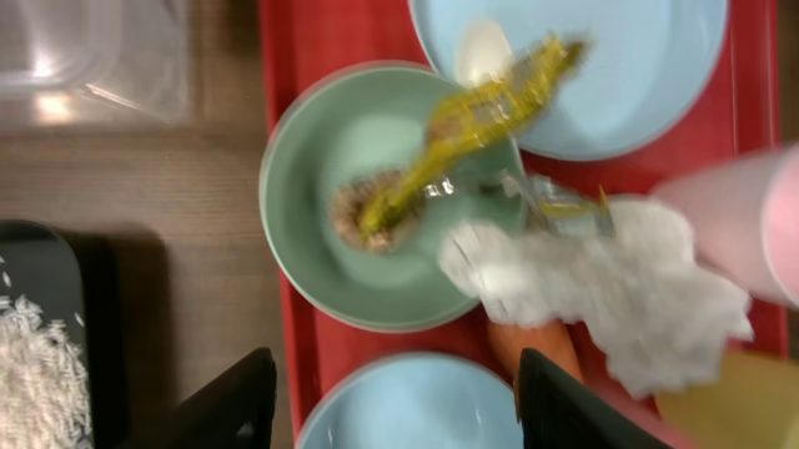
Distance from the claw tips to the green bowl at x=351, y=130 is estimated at 5.7 inches.
